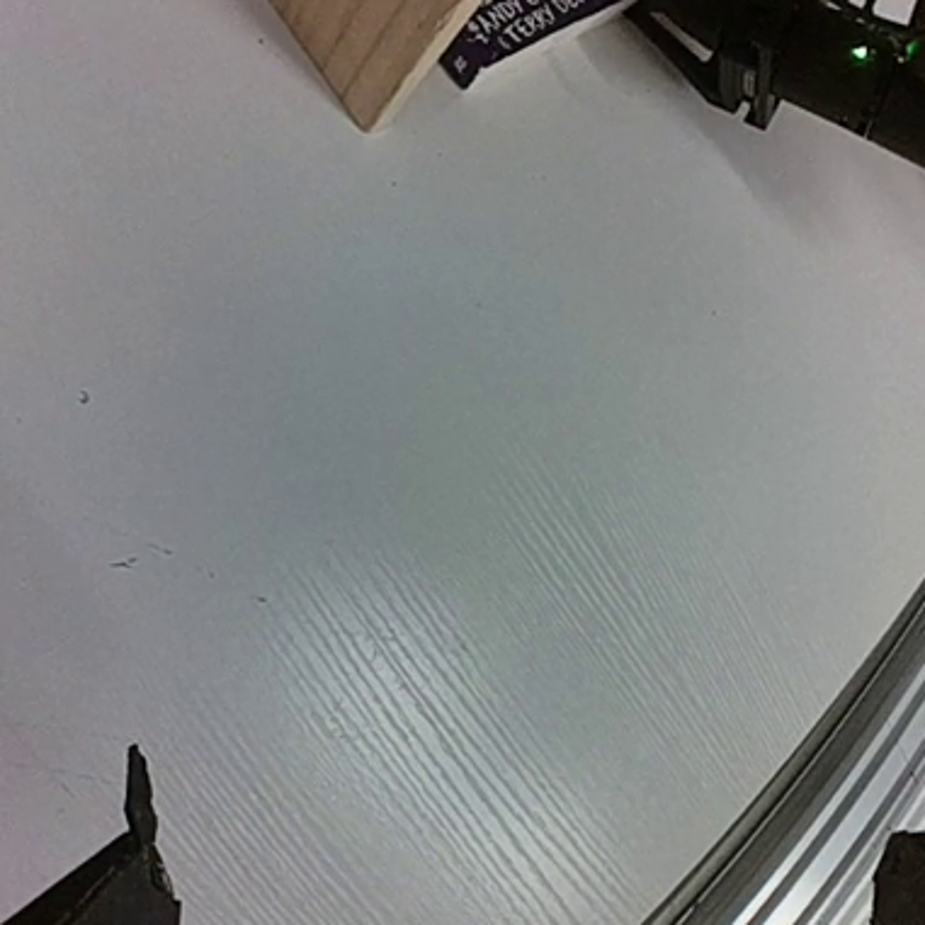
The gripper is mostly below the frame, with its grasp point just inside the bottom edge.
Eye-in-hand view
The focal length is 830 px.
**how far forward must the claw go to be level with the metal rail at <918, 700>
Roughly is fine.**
289 mm

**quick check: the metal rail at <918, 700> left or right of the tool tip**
right

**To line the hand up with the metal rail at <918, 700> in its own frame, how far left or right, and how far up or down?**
right: 235 mm and down: 235 mm

